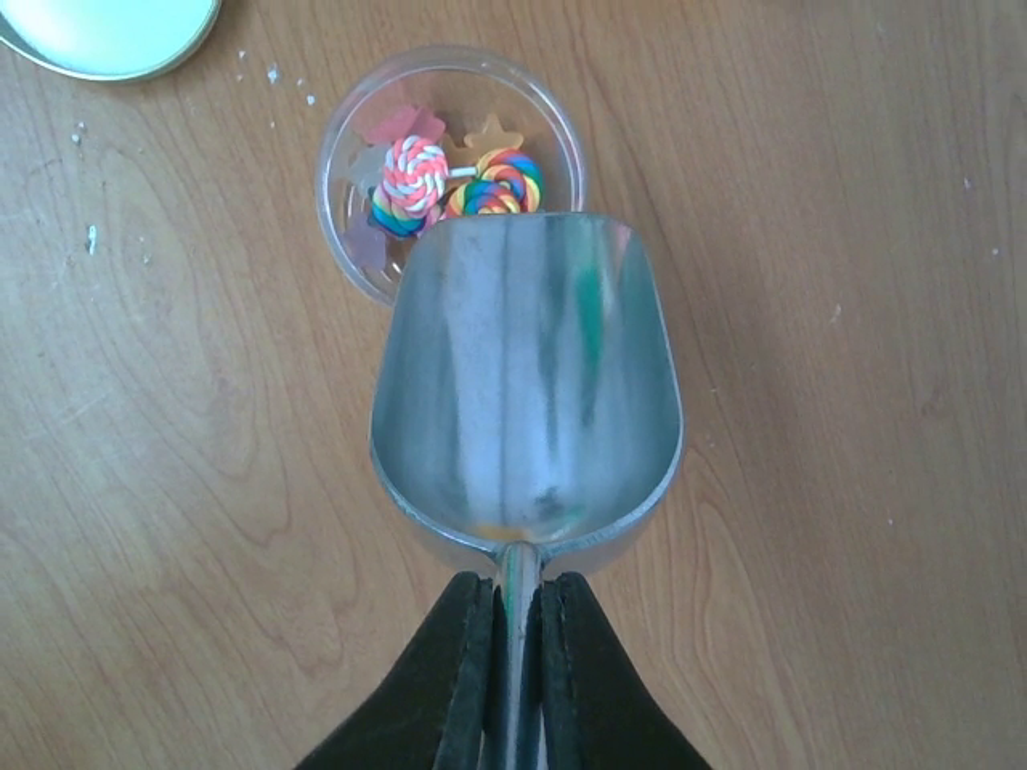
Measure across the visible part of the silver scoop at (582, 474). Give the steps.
True span ~ 5.3 cm
Edges: (404, 511), (681, 454)
Apparent span = sqrt((681 - 404)**2 + (511 - 454)**2) = 283 px
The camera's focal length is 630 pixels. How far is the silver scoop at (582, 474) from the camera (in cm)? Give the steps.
Distance = focal length * true span / apparent span = 630 * 5.3 / 283 = 11.8 cm
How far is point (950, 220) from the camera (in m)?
0.29
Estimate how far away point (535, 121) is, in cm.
23.7
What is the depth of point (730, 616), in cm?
29.4
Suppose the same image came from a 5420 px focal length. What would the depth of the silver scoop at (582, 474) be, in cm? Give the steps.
Distance = focal length * true span / apparent span = 5420 * 5.3 / 283 = 101.5 cm
